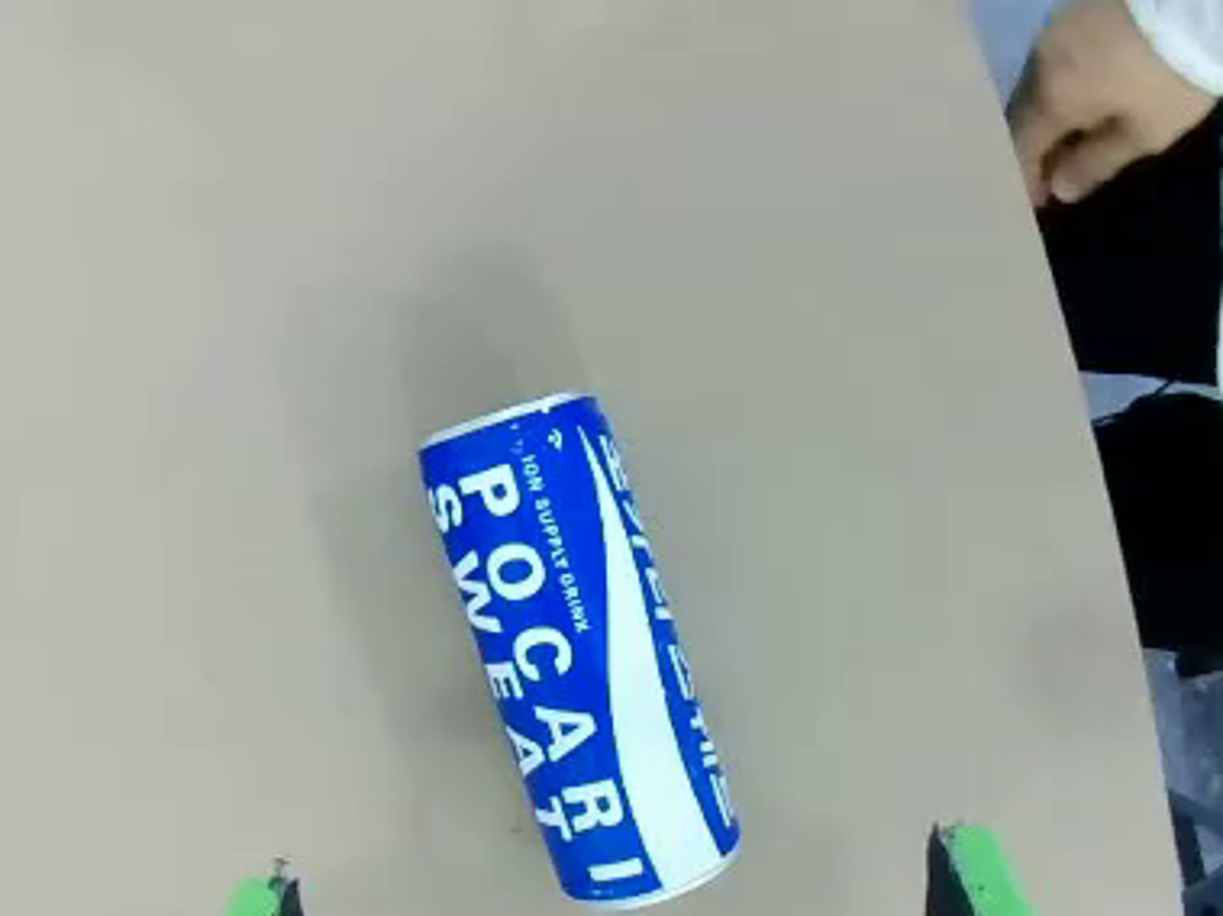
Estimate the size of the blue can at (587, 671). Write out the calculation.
True span ≈ 12.9 cm
Edge pixels: (504, 414), (661, 898)
Span in the image = √((661 − 504)² + (898 − 414)²) = 509 px
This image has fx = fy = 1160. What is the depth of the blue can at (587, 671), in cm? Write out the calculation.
Depth = focal length × true span / span in the image = 1160 × 12.9 / 509 = 29.4 cm
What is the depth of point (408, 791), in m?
0.323
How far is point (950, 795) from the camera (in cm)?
36.3
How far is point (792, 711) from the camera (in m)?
0.350
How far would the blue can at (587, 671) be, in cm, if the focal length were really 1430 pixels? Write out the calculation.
Depth = focal length × true span / span in the image = 1430 × 12.9 / 509 = 36.2 cm
